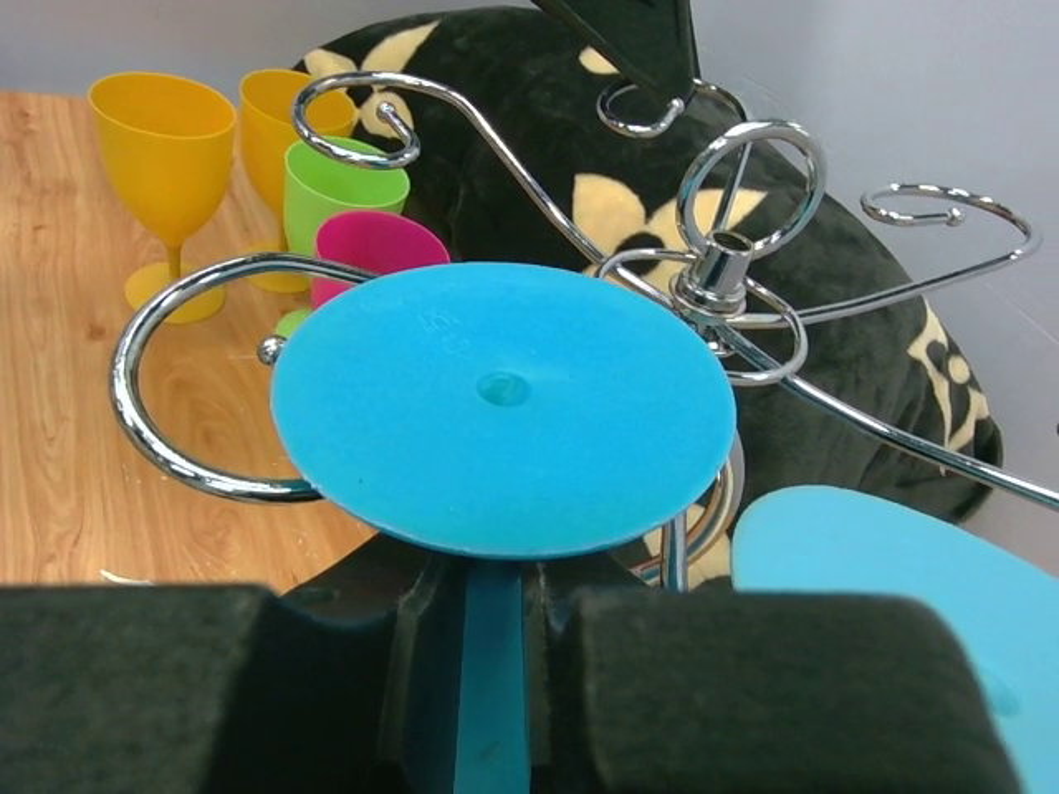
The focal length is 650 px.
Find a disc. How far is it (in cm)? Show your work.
Pixel: (487, 409)
Opposite edges: (273, 411), (733, 411)
Apparent size = 733 - 273 = 460 px
Actual size ≈ 7.2 cm
Depth = focal length * actual size / apparent size = 650 * 7.2 / 460 = 10.2 cm
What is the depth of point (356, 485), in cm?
8.9
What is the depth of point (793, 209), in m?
0.435
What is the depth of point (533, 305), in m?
0.122
